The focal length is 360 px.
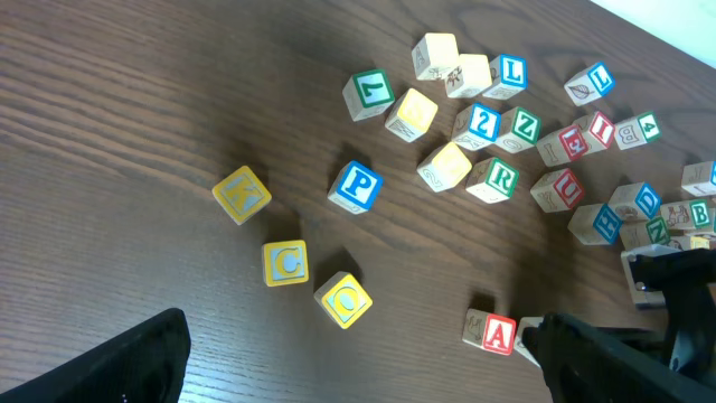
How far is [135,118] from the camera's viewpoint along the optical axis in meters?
0.267

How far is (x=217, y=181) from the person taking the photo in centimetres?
27.9

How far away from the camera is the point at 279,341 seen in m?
0.277

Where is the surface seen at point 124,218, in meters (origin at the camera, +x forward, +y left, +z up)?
(0.256, 0.168, -0.012)

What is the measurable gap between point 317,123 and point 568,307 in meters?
0.308

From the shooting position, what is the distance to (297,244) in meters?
0.261

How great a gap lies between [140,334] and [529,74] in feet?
1.390

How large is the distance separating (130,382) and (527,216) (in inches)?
14.26

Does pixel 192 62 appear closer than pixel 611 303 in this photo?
Yes

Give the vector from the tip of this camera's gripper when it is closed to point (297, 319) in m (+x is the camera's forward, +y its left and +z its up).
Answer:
(0.188, 0.049, -0.058)

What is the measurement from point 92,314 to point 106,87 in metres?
0.161

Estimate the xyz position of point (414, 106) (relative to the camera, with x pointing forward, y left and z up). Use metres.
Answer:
(0.306, -0.045, 0.080)

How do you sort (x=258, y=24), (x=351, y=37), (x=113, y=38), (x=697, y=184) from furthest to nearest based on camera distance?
(x=697, y=184), (x=351, y=37), (x=258, y=24), (x=113, y=38)

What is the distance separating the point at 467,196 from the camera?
34.6cm

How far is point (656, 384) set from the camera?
0.059 m

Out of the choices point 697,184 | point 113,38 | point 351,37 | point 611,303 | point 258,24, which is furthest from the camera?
point 697,184

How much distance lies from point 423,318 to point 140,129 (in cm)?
27.2

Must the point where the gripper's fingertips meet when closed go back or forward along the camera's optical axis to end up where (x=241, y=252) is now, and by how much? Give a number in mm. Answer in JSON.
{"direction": "forward", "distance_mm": 182}

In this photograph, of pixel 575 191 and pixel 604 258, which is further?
pixel 604 258

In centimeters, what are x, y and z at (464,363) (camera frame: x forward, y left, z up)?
(32.3, -9.3, -14.4)

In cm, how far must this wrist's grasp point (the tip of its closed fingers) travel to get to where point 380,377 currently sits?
23.2

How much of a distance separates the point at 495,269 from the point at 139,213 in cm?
30.5

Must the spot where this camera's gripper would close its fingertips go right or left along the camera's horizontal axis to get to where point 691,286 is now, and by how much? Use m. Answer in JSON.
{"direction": "right", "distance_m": 0.205}

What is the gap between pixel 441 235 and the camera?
332 mm

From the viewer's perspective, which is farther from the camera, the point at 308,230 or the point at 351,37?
the point at 351,37

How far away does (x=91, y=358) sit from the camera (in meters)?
0.067

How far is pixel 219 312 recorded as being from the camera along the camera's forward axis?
0.267m
